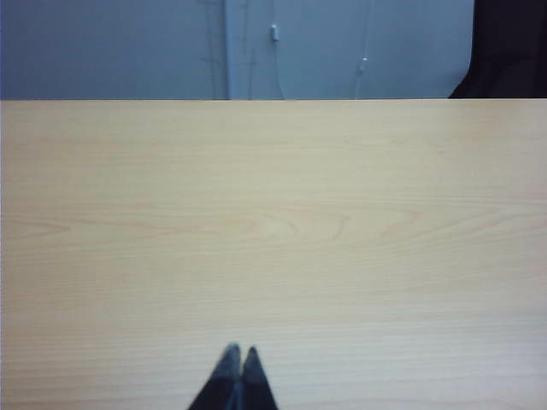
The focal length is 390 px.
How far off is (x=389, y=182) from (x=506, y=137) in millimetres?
256

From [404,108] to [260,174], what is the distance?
35.5 centimetres

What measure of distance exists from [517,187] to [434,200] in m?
0.11

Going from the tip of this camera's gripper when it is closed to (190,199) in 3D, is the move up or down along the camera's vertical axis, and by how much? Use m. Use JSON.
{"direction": "up", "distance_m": 0.045}

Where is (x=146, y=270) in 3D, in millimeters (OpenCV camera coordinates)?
(-113, 54, 328)

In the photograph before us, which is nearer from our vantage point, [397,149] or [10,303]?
[10,303]

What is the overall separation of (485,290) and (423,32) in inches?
43.99

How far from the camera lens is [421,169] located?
0.49m

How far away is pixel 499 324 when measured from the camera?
0.933ft

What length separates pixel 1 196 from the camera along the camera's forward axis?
0.42 m

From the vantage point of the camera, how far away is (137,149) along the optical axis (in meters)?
0.53

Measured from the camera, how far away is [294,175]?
47.4 centimetres

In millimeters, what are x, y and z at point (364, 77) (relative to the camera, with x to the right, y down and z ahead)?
(276, -425, 1282)

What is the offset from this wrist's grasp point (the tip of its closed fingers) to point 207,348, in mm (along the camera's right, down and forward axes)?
(-41, 59, 169)

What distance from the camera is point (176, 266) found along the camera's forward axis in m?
0.33

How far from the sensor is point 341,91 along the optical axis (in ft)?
4.29

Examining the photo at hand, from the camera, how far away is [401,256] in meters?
0.35

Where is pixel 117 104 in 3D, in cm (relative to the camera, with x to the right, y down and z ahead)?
(-28.3, -17.6, 67.5)

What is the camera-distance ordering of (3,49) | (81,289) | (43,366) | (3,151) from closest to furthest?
(43,366)
(81,289)
(3,151)
(3,49)

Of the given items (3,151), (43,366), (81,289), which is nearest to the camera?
(43,366)

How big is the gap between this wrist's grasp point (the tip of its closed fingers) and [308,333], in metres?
0.19

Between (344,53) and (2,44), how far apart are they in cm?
104.9

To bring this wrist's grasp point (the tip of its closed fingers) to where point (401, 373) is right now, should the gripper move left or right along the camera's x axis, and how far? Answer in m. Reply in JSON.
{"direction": "right", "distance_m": 0.086}

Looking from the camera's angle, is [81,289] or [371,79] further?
[371,79]

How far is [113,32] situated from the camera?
117.9cm

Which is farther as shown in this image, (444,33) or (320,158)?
(444,33)

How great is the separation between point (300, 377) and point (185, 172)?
302 millimetres
